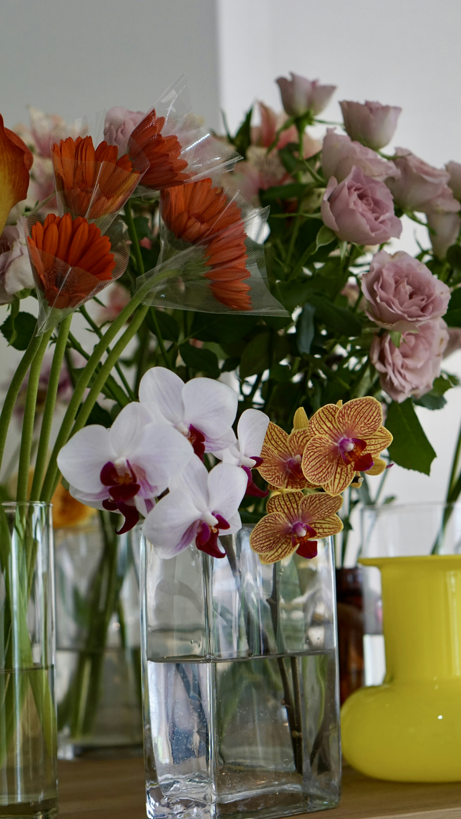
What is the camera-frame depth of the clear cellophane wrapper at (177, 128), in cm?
140.5
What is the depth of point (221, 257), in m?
1.398
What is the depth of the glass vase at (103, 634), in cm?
175.6
